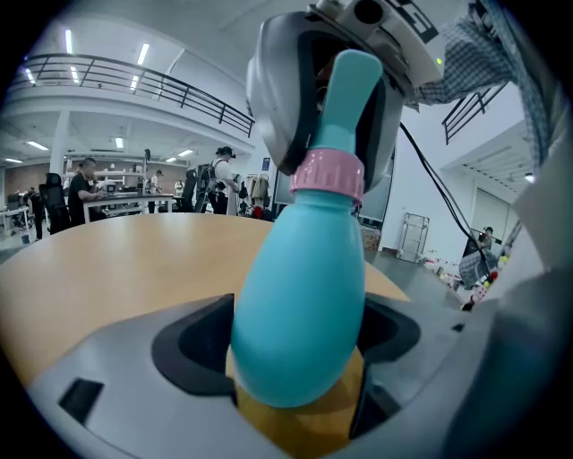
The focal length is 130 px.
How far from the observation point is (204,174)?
1456 millimetres

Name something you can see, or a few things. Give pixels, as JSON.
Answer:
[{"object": "spray bottle", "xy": [303, 269]}]

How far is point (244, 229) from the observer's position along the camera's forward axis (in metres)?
0.47

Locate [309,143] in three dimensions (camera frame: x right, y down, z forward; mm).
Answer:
(10, -41, 58)

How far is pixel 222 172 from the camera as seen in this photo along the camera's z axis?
1492 mm

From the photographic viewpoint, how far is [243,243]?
1.130ft

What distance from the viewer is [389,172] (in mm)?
2422

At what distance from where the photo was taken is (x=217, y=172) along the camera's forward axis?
1480 millimetres

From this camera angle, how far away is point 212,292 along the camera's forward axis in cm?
15.2

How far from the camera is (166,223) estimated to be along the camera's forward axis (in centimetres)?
38.1
